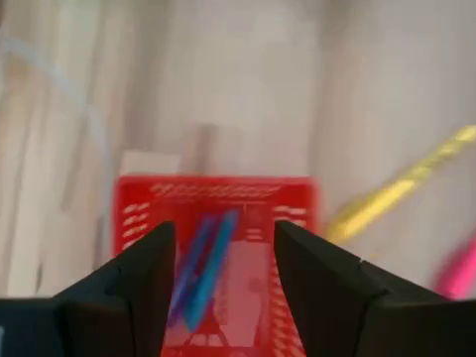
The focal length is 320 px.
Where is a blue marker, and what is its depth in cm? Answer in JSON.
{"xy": [210, 260], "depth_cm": 22.3}
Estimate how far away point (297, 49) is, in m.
0.236
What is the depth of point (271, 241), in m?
0.230
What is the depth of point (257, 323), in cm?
22.9
